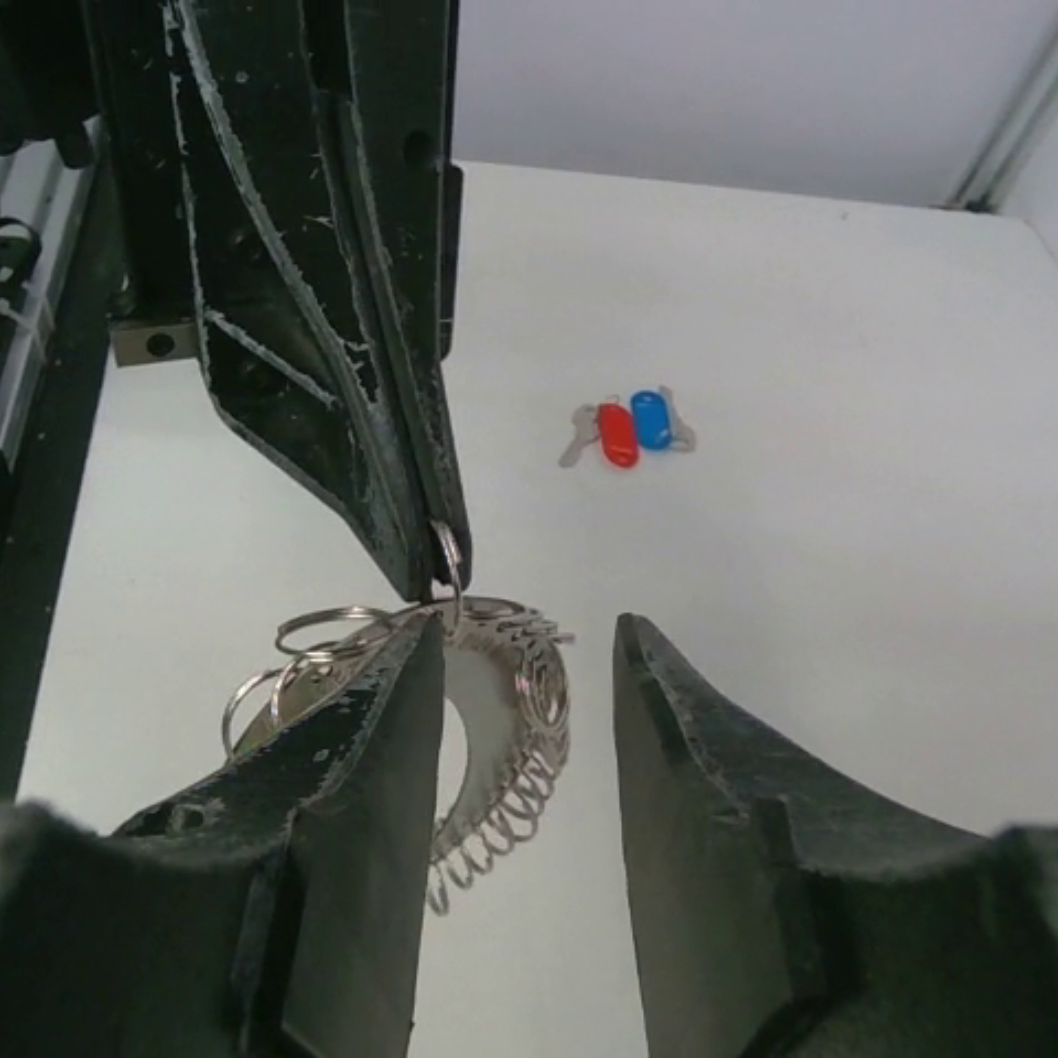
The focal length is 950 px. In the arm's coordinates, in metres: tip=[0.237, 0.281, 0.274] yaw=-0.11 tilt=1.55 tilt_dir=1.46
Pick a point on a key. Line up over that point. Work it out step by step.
Key: at (587, 413)
Going straight down, the gripper lands at: (491, 764)
Offset right in the picture ≈ 0.075 m
Offset up in the picture ≈ 0.322 m
Picture right, in the arm's axes = (cos(yaw), sin(yaw)) = (cos(-0.11), sin(-0.11)) = (0.994, -0.110)
Picture up, in the arm's axes = (-sin(yaw), cos(yaw)) = (0.110, 0.994)
Move = offset right · picture right + offset up · picture up = 0.075 · (0.994, -0.110) + 0.322 · (0.110, 0.994) = (0.110, 0.312) m
Goal = tip + move = (0.237, 0.281) + (0.110, 0.312) = (0.347, 0.593) m
Length of the move = √(0.110² + 0.312²) = 0.331 m
Lined up before the move (within 0.02 m)? 0.331 ≥ 0.02, so no
